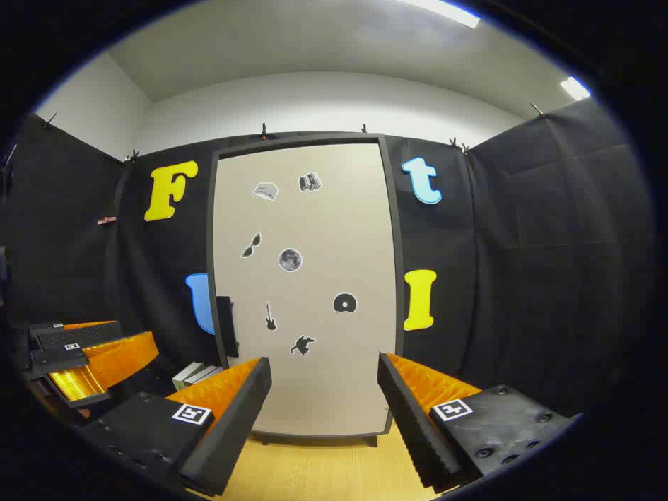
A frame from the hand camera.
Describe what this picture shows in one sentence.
A fisheye view past black and orange gripper fingers shows a dark-framed beige panel with small grey and black picture stickers, surrounded by black curtains with yellow and blue letters on them.
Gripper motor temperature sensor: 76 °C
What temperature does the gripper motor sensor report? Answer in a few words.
76 °C
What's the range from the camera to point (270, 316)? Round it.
37 cm
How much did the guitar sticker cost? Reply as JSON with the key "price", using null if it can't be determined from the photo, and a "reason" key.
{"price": null, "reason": "The photo does not show what the sticker cost."}
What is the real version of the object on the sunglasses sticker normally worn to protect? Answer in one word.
Eyes
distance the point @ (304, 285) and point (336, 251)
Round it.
9 cm
